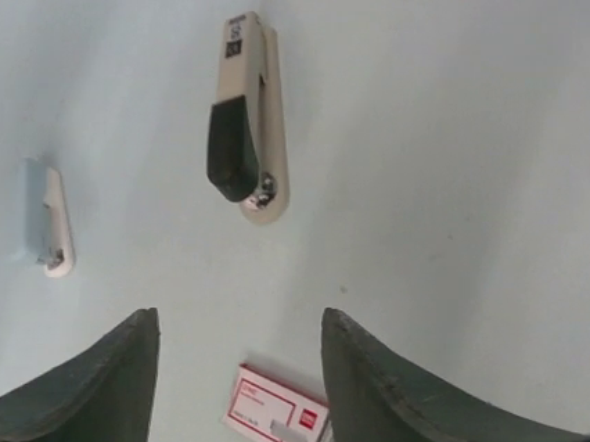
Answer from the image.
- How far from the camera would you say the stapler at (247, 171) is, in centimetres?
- Roughly 32.8 centimetres
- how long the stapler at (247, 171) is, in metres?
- Roughly 0.146 metres
